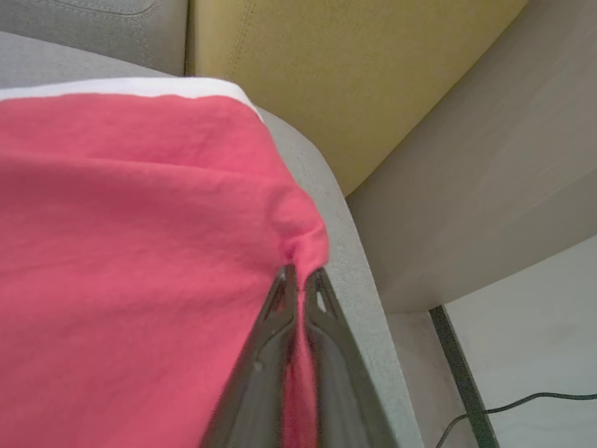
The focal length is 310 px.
<question>Distance, the surface at 275,21 to the surface at 495,91? No need to be exact.</question>
<answer>The actual distance between the surface at 275,21 and the surface at 495,91 is close to 29 centimetres.</answer>
<question>Tell me how far into the scene the surface at 495,91 sits, measured from the camera. No need to be exact.</question>
<answer>Along the camera's viewing axis, the surface at 495,91 is 40 centimetres out.</answer>
<question>What distance separates the surface at 494,334 from the surface at 0,19? No need to be exact.</question>
<answer>The vector from the surface at 494,334 to the surface at 0,19 has a length of 85 centimetres.</answer>
<question>In three-dimensional space, how far apart are the surface at 225,22 and the surface at 521,404? No need to be exact.</question>
<answer>The direct distance between the surface at 225,22 and the surface at 521,404 works out to 77 centimetres.</answer>
<question>Looking at this photo, is the surface at 0,19 or the surface at 521,404 farther from where the picture was taken?</question>
<answer>Comparing how far the surface at 0,19 and the surface at 521,404 are from the camera, the farther is the surface at 521,404.</answer>
